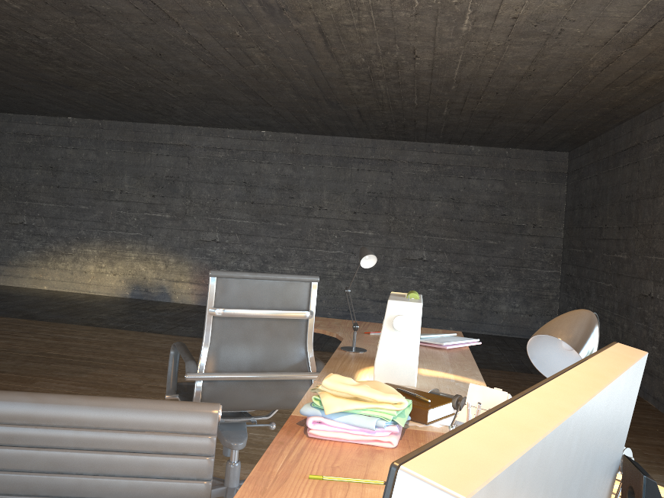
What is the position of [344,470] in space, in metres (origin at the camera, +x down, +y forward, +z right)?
(0.43, 1.37, 0.02)

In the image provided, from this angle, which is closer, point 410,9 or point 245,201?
point 410,9

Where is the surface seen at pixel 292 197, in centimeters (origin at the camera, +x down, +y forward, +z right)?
(-74, 969, -57)

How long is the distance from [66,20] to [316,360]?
337cm

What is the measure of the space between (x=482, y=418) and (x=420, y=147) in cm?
930

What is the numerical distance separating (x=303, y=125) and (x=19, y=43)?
3966 mm

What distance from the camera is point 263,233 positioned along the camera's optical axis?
975 cm

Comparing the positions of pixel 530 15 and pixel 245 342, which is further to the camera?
pixel 530 15

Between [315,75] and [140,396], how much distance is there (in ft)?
9.80

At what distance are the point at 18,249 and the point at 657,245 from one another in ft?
28.7

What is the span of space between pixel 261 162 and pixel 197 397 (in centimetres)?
745

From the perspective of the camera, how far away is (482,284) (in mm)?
9382

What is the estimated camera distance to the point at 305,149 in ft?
31.7

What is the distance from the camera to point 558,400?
0.40m

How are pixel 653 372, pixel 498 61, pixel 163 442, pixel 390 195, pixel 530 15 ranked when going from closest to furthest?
1. pixel 163 442
2. pixel 530 15
3. pixel 498 61
4. pixel 653 372
5. pixel 390 195

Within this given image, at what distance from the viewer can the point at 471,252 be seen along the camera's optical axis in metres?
9.39

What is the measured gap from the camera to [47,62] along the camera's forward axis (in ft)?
20.3

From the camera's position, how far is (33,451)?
127cm

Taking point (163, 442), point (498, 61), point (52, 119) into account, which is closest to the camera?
point (163, 442)

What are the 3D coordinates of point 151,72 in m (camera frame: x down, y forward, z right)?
(-1.66, 6.22, -1.70)

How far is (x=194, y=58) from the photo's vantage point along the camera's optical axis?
551 cm

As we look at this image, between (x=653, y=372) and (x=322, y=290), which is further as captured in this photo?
(x=322, y=290)

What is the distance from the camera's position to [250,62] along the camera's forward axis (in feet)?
18.1
